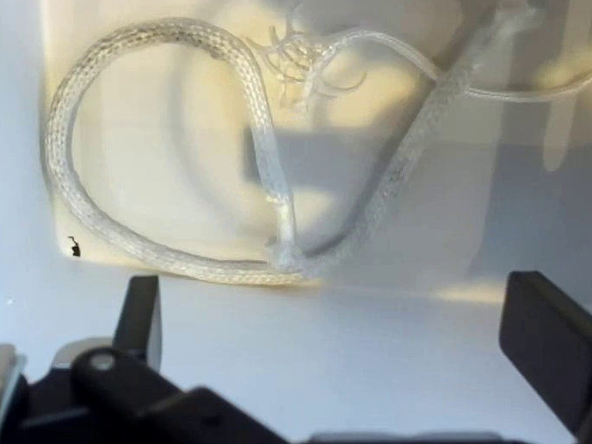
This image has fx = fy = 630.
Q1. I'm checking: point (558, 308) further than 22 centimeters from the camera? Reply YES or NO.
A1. NO.

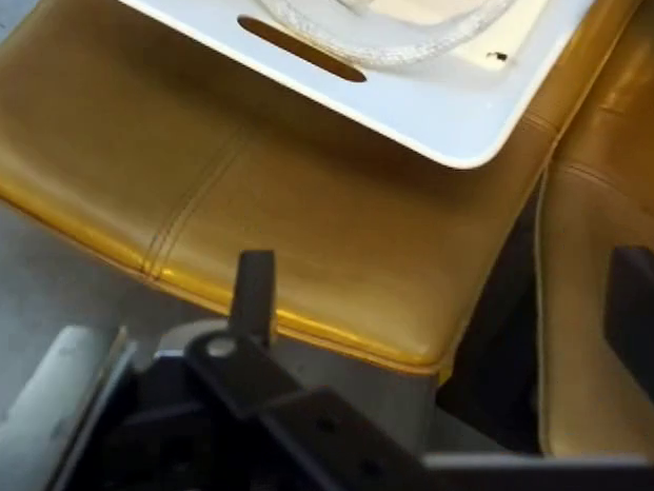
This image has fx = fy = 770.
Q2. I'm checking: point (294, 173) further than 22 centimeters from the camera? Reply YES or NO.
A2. YES.

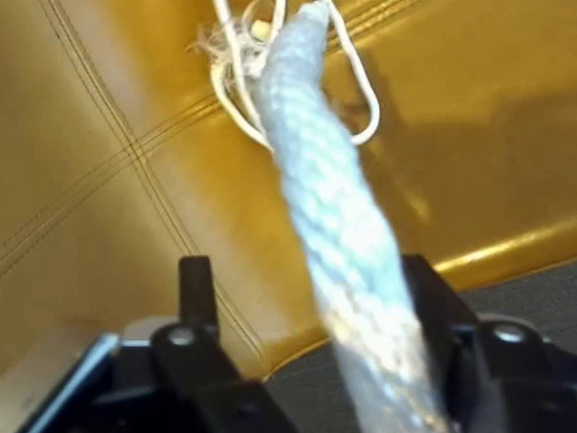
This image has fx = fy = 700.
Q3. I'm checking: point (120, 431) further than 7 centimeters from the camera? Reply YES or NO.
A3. YES.

